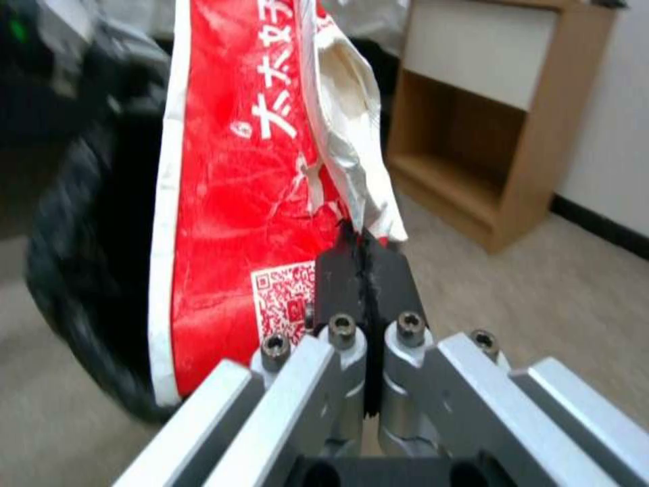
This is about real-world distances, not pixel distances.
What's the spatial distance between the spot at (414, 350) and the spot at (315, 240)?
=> Roughly 6.4 centimetres
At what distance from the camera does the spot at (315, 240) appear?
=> Roughly 14.3 centimetres
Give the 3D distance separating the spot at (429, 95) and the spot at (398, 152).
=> Roughly 16.9 centimetres
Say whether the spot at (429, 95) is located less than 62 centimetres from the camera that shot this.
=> No
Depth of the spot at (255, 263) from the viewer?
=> Roughly 13.5 centimetres
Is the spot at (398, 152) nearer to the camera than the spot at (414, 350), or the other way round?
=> The spot at (414, 350)
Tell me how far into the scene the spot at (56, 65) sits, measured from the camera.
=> Roughly 23.7 centimetres
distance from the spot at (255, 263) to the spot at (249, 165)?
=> Roughly 3.5 centimetres
